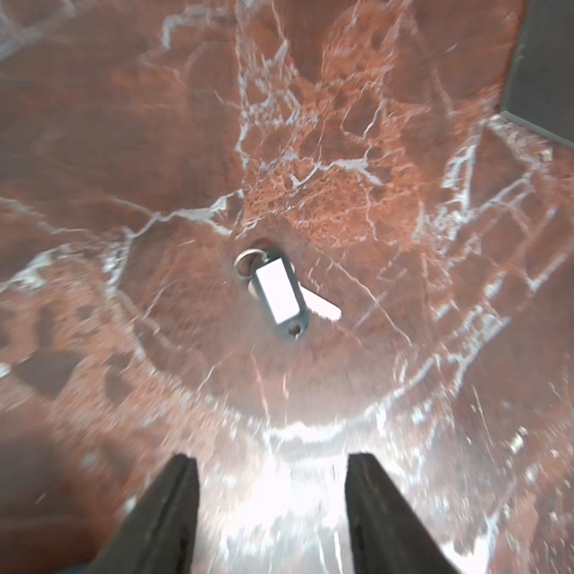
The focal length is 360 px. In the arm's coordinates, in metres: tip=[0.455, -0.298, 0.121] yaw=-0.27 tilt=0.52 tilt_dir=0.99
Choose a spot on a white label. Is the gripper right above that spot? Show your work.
White label: pixel (271, 274)
Spot straight below the gripper: (239, 375)
Error right in the picture ≈ 0.015 m
Error up in the picture ≈ 0.050 m
Picture right, in the arm's axes = (cos(yaw), sin(yaw)) = (cos(-0.27), sin(-0.27)) = (0.964, -0.267)
Picture up, in the arm's axes = (-sin(yaw), cos(yaw)) = (0.267, 0.964)
Move = error right * picture right + error up * picture up = 0.015 * (0.964, -0.267) + 0.050 * (0.267, 0.964) = (0.028, 0.044) m
Goal = tip + move = (0.455, -0.298) + (0.028, 0.044) = (0.483, -0.254) m
Length of the move = sqrt(0.028^2 + 0.044^2) = 0.052 m
Lined up (within 0.02 m)? 0.052 >= 0.02, so no
